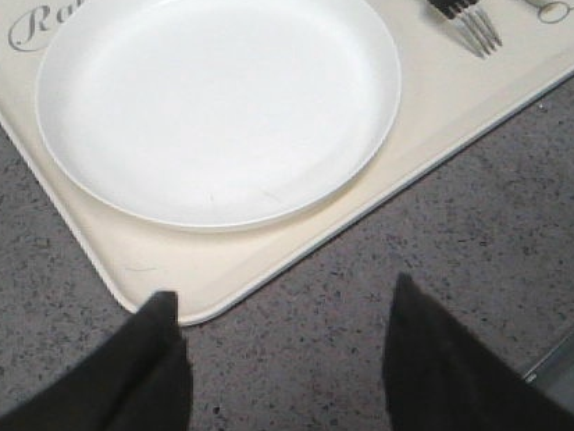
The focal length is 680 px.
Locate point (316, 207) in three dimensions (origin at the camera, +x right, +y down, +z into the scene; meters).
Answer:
(0.014, -0.004, 0.324)

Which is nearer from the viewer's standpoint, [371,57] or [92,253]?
[92,253]

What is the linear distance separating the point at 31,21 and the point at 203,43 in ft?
0.340

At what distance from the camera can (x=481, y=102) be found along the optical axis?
0.356 m

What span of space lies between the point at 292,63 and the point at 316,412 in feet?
0.612

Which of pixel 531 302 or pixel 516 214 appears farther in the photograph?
pixel 516 214

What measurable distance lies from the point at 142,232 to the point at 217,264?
39 millimetres

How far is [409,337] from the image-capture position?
114mm

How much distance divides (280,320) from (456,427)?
8.23 inches

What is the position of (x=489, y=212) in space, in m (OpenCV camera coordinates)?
(0.096, -0.002, 0.323)

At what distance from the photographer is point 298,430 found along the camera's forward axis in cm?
27.4

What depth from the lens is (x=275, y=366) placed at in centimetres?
28.7

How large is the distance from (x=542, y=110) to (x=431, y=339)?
283 mm

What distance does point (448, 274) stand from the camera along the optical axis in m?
0.307

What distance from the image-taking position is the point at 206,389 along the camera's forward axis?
28.2cm

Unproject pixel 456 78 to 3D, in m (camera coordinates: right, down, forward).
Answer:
(0.091, -0.074, 0.364)

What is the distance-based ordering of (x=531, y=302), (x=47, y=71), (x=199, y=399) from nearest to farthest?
(x=199, y=399) → (x=531, y=302) → (x=47, y=71)

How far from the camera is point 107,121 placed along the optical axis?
351mm

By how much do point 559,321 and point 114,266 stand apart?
0.196 metres

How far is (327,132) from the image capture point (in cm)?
34.5

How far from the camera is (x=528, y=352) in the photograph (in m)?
0.288

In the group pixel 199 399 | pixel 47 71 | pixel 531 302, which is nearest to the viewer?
pixel 199 399

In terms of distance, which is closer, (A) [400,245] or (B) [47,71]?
(A) [400,245]
